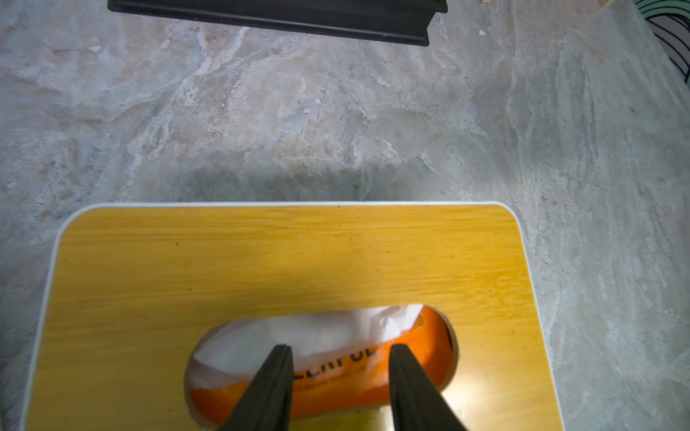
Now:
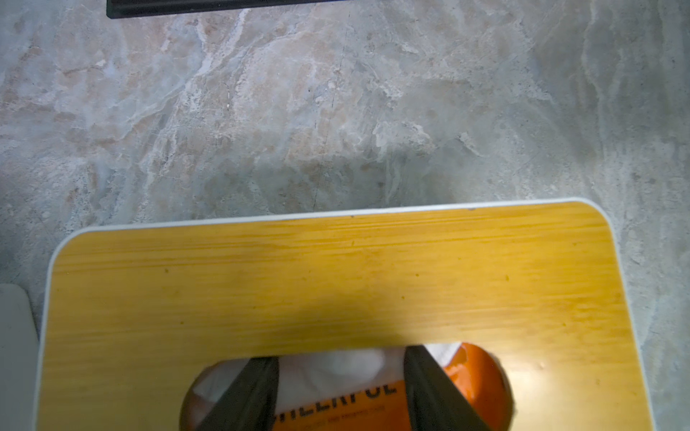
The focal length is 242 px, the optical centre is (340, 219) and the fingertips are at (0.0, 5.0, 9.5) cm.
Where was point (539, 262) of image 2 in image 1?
[473, 246]
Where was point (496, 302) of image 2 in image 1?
[445, 274]
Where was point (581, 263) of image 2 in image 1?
[500, 247]
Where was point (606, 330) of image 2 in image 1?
[517, 295]
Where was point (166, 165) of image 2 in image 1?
[156, 150]
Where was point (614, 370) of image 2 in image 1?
[523, 322]
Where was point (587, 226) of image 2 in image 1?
[503, 222]
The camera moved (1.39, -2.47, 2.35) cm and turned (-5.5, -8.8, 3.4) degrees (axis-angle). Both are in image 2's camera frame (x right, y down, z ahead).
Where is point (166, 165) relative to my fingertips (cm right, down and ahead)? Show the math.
Same point in image 1: (156, 150)
Lens distortion: small
With the camera's turn undone = (156, 150) rotated by (5.5, 8.8, -3.4) degrees = (201, 142)
Shift in x = 201 - 166 = 35 px
Pixels from centre = 201 - 340 = -139 px
Depth = (focal length * move right - pixels from centre * move ahead) / shift = (242 * 1.39 - (-139) * 2.35) / 35 = (336.38 - (-326.65)) / 35 = 663.03 / 35 = 18.9 cm
Right of the camera ~ -13.6 cm
Down from the camera ~ -4.0 cm
Offset = (right, down, depth) - fingertips = (-13.6, -4.0, 18.9) - (0.0, 5.0, 9.5) = (-13.6, -9.0, 9.4) cm
Would closing now pinch that exact spot? no
